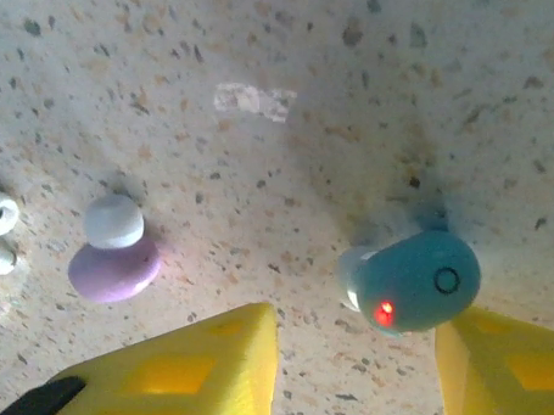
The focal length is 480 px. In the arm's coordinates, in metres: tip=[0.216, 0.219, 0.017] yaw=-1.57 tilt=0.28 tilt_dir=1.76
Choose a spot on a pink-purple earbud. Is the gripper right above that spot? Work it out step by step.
Pink-purple earbud: at (113, 257)
Spot straight below the gripper: (362, 308)
Offset right in the image ≈ -0.054 m
Offset up in the image ≈ 0.006 m
Image right, in the arm's axes = (cos(yaw), sin(yaw)) = (cos(-1.57), sin(-1.57)) = (0.001, -1.000)
Image up, in the arm's axes = (-sin(yaw), cos(yaw)) = (1.000, 0.001)
Move = offset right · image right + offset up · image up = -0.054 · (0.001, -1.000) + 0.006 · (1.000, 0.001) = (0.006, 0.054) m
Target = tip + move = (0.216, 0.219) + (0.006, 0.054) = (0.222, 0.273) m
Distance to move = √(0.006² + 0.054²) = 0.054 m
Lined up (within 0.02 m)? 0.054 ≥ 0.02, so no
